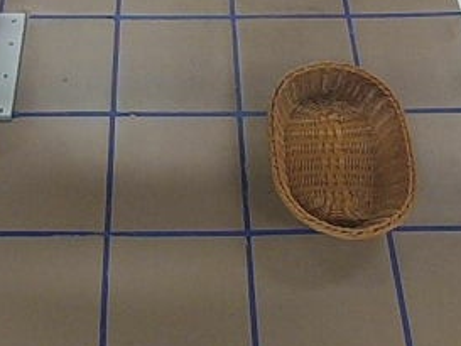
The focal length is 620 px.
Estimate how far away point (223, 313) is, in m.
0.996
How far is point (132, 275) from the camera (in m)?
1.029
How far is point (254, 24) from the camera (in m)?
1.292
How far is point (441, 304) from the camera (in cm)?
100.0
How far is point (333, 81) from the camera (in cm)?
116.7
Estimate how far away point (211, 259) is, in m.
1.042
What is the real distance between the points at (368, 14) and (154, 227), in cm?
64.7
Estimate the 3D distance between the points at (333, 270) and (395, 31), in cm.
54.1
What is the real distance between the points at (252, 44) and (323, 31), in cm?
15.0
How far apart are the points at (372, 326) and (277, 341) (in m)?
0.152
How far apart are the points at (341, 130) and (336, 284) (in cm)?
28.5
